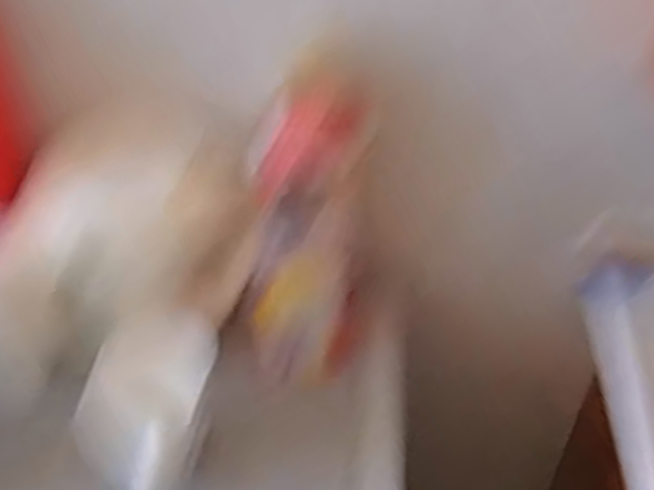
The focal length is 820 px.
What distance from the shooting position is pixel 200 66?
0.639 m

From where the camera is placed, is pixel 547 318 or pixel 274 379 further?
pixel 547 318

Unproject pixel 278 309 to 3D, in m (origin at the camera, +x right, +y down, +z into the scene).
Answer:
(-0.039, 0.052, 0.651)

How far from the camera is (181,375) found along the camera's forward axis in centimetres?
59.3

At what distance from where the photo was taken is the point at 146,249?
60.0cm

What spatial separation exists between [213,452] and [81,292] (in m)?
0.162

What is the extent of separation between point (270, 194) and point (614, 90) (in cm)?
34.0

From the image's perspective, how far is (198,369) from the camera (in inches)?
23.50

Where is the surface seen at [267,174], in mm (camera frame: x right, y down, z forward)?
(-46, -54, 623)

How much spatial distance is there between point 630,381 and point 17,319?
0.480 m

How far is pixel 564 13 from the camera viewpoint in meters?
0.718

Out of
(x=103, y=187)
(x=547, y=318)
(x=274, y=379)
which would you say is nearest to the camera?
(x=103, y=187)

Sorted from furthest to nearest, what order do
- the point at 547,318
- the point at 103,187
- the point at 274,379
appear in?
the point at 547,318
the point at 274,379
the point at 103,187

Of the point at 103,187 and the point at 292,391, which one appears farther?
the point at 292,391

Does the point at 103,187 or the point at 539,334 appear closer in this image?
the point at 103,187

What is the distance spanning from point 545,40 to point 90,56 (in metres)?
0.400

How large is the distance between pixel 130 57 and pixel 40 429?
12.39 inches

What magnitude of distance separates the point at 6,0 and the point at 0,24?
0.018 meters

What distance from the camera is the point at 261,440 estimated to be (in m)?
0.662

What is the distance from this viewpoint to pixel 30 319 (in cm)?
65.6

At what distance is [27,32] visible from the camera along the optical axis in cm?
60.4

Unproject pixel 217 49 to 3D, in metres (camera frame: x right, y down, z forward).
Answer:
(-0.085, -0.152, 0.636)

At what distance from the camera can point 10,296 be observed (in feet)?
2.104
